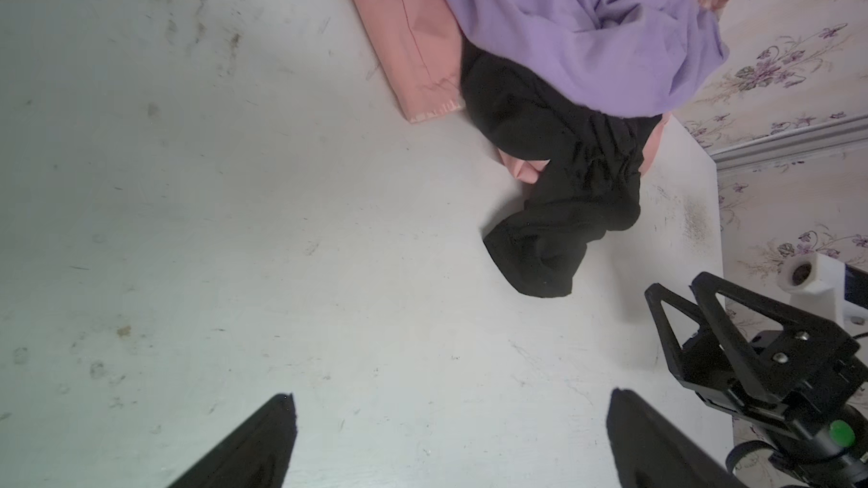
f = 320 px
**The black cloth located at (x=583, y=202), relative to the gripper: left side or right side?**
Right

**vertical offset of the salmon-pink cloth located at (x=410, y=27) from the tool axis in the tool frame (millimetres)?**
Up: 102 millimetres

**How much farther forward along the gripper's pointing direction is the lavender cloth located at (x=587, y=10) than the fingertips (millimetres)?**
Roughly 237 millimetres

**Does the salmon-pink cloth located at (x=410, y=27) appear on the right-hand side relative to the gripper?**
Nope

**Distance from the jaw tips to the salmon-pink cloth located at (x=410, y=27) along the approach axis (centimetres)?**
Roughly 19.0 centimetres

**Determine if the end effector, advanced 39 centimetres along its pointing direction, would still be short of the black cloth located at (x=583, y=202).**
Nope

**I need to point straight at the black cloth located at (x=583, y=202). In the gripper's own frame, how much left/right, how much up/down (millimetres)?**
Right: 118 millimetres, down: 23 millimetres

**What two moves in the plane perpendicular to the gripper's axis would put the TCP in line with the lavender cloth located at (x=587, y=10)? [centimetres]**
Right: 10.8 centimetres, up: 11.5 centimetres

